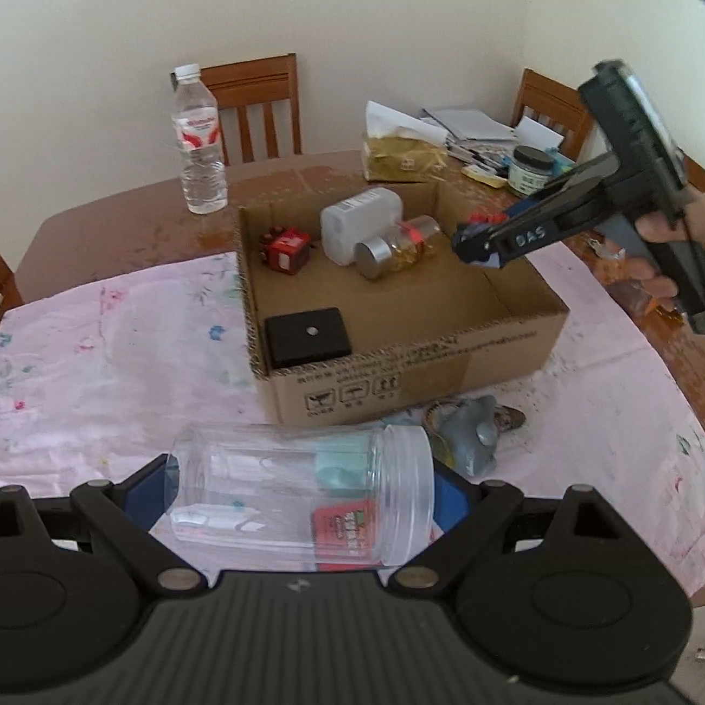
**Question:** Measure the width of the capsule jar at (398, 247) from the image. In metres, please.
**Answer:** roughly 0.041 metres

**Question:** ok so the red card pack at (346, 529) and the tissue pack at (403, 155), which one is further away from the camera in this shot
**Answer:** the tissue pack

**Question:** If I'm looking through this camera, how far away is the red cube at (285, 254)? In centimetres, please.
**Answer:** roughly 39.5 centimetres

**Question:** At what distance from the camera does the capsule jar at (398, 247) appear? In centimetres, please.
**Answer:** roughly 38.0 centimetres

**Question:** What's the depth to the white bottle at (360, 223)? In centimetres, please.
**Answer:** roughly 38.5 centimetres

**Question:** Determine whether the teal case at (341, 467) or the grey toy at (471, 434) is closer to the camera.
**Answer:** the teal case

